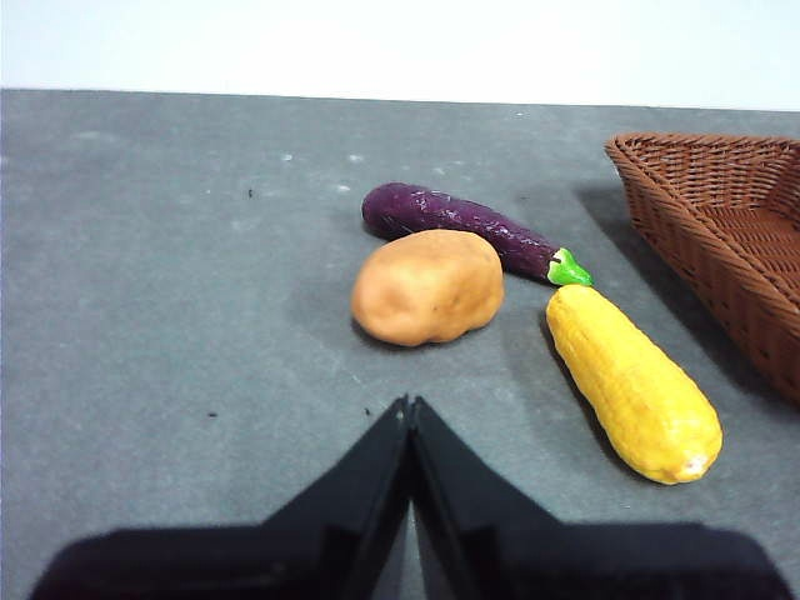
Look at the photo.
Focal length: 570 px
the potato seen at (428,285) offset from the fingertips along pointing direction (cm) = 15.3
